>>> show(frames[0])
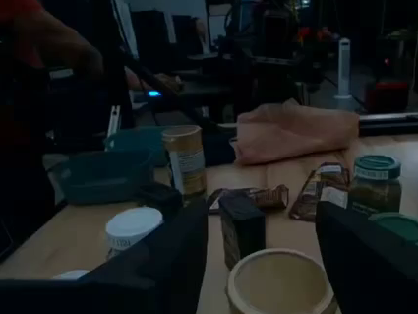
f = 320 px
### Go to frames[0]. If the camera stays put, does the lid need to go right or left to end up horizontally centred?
left

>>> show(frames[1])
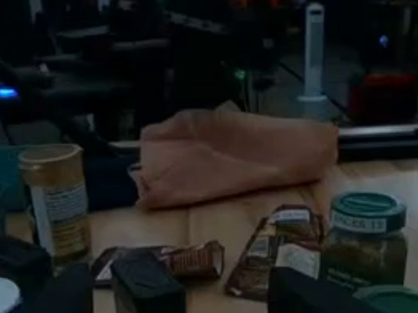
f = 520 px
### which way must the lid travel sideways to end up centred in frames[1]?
left

